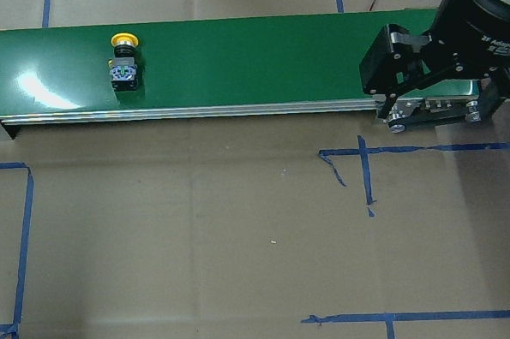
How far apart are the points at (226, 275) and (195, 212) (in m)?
0.10
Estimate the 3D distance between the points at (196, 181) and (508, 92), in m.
0.45
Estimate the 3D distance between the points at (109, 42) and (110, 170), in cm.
19.3
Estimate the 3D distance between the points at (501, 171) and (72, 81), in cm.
62.7
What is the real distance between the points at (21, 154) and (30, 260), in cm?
16.9
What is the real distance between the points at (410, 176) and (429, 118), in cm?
8.6
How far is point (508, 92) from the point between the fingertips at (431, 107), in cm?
6.5
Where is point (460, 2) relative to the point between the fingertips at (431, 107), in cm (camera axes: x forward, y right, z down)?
-14.0, -3.9, -5.7
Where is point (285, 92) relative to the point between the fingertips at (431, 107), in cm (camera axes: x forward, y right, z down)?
29.7, -8.1, -5.1
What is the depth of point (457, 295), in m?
0.78
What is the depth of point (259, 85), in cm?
85.5
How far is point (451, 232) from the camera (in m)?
0.82
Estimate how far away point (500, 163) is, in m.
0.86
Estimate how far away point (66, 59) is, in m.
0.89
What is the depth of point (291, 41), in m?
0.88
